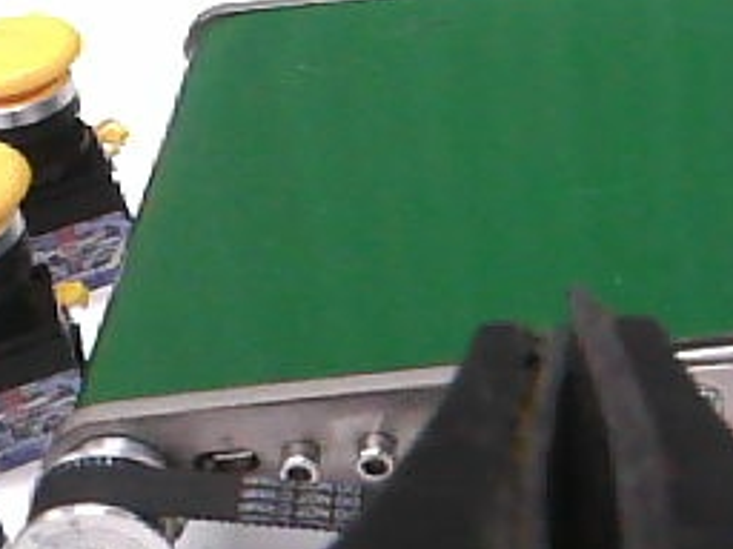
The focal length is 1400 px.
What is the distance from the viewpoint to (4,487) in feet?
1.211

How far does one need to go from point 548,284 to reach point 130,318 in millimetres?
85

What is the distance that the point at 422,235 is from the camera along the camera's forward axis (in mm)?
303

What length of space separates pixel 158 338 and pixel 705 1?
169 mm

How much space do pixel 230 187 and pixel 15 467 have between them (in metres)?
0.097

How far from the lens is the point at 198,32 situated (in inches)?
15.44

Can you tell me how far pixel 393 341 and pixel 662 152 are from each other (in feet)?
0.263

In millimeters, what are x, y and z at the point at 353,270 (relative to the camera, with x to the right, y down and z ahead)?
(-3, -1, 297)

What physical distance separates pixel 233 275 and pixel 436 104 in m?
0.072

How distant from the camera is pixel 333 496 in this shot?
0.867 ft

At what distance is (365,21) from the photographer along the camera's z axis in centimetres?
38.0

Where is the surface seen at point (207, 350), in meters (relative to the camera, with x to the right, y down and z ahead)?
(-0.030, 0.014, 0.285)

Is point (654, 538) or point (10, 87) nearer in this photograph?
point (654, 538)

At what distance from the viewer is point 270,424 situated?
0.888 feet

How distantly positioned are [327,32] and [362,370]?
13.4 centimetres

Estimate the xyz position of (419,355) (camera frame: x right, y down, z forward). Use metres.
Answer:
(0.010, 0.015, 0.273)

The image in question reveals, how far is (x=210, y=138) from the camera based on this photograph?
347 mm

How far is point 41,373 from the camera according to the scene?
0.360m

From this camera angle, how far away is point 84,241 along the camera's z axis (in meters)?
0.416
